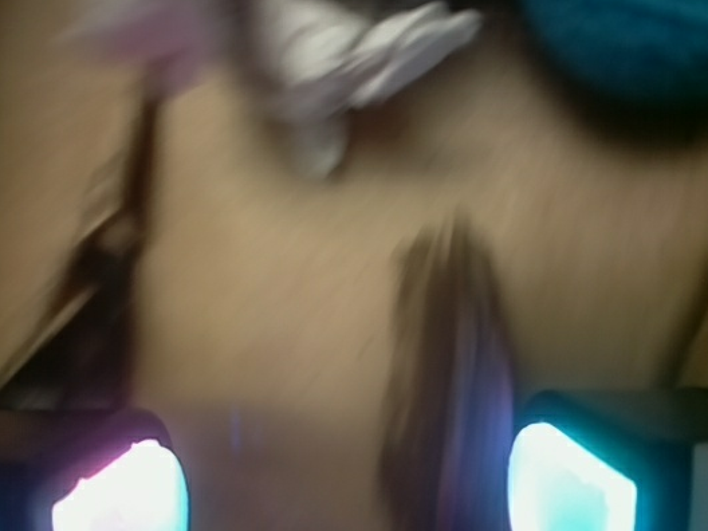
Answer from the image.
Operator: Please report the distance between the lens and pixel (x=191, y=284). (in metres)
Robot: around 0.086 metres
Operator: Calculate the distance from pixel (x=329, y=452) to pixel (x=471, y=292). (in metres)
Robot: around 0.040 metres
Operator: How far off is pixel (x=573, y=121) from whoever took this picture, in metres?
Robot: around 0.071 metres
